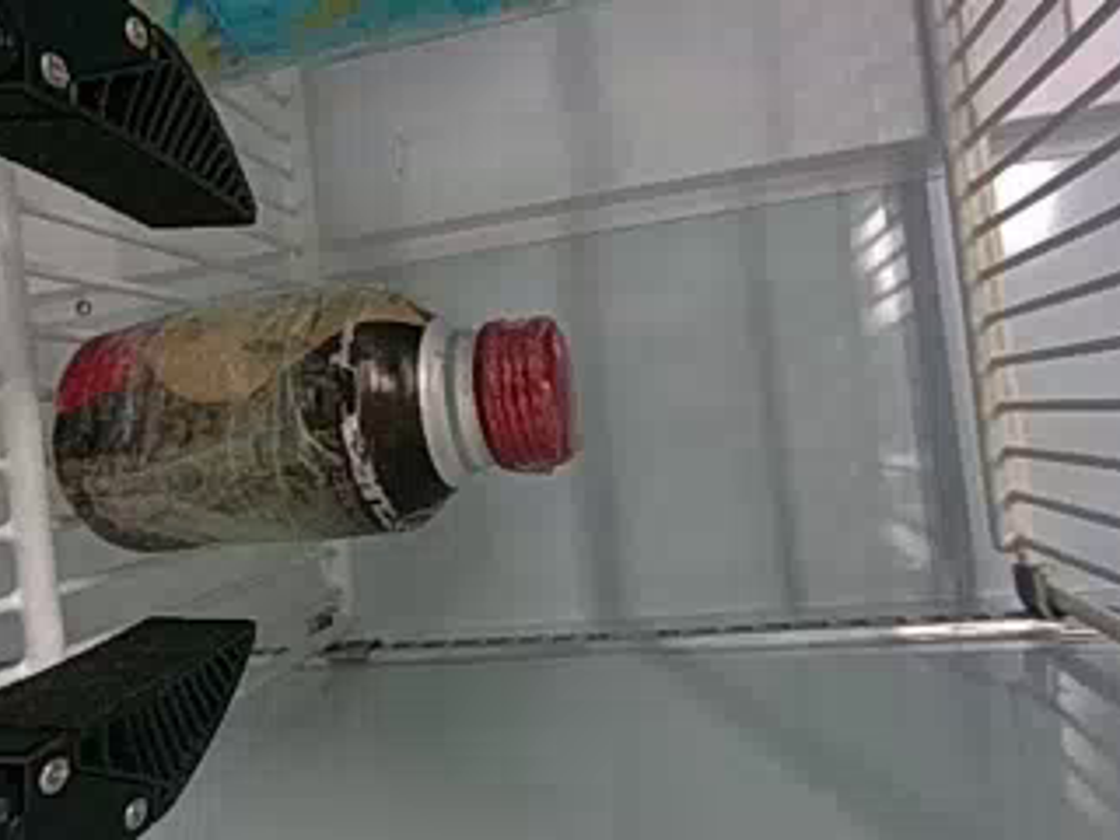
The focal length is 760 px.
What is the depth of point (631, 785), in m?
0.189
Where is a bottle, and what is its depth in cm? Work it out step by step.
Pixel: (274, 418)
Endpoints: (55, 435), (568, 395)
Apparent size = sqrt((568 - 55)^2 + (435 - 395)^2) = 515 px
Actual size: about 12.9 cm
Depth = focal length * actual size / apparent size = 760 * 12.9 / 515 = 19.0 cm
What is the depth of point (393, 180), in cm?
35.1
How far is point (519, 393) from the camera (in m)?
0.176
